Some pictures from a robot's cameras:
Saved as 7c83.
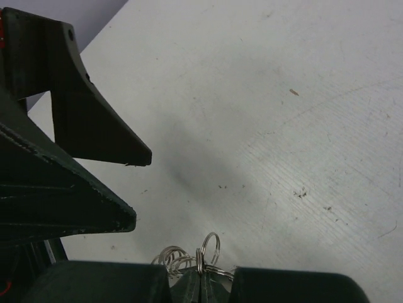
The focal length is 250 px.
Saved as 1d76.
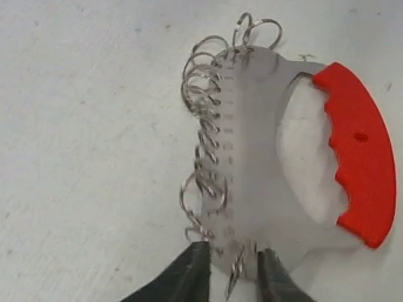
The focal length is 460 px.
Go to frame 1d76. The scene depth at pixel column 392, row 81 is ten inches.
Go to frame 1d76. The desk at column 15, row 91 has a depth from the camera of eleven inches.
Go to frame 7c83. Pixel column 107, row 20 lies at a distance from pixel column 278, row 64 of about fourteen inches.
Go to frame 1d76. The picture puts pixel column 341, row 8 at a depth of eleven inches.
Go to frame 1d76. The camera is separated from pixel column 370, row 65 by ten inches.
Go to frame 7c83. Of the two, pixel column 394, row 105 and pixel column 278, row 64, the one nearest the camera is pixel column 394, row 105.
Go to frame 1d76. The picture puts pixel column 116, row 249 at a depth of nine inches.
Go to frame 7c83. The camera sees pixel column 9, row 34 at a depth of five inches.
